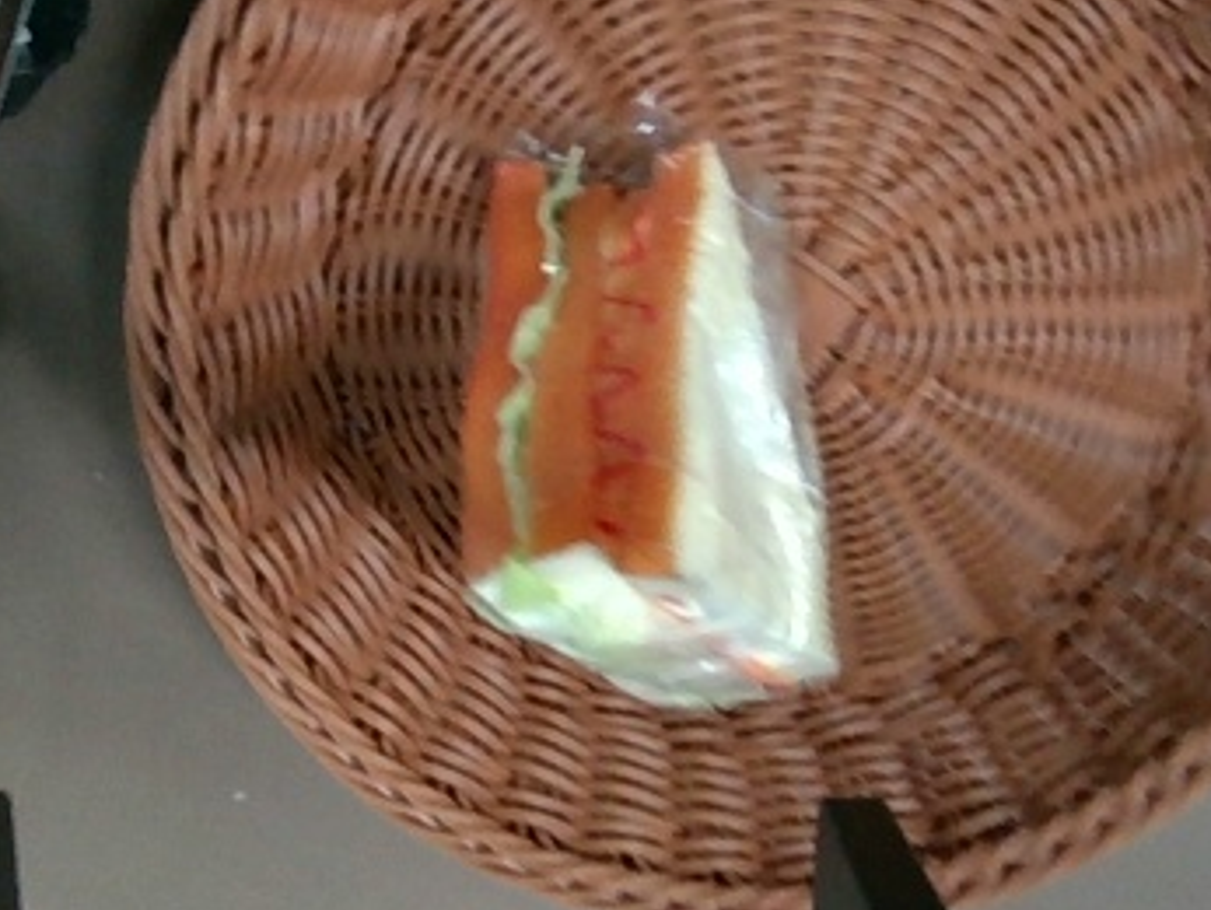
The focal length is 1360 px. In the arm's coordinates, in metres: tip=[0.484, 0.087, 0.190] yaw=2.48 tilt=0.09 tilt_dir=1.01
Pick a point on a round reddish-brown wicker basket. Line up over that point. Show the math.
Round reddish-brown wicker basket: pixel (1149, 47)
Where the gripper would land: (451, 576)
Gap right in the image ~ 0.160 m
Gap up in the image ~ 0.087 m
Image right, in the arm's axes = (cos(yaw), sin(yaw)) = (cos(2.48), sin(2.48)) = (-0.789, 0.614)
Image up, in the arm's axes = (-sin(yaw), cos(yaw)) = (-0.614, -0.789)
Move = gap right * image right + gap up * image up = 0.160 * (-0.789, 0.614) + 0.087 * (-0.614, -0.789) = (-0.180, 0.030) m
Goal = tip + move = (0.484, 0.087) + (-0.180, 0.030) = (0.304, 0.117) m
Distance to move = sqrt((-0.180)**2 + 0.030**2) = 0.182 m
Lined up before moving (within 0.02 m)? 0.182 >= 0.02, so no
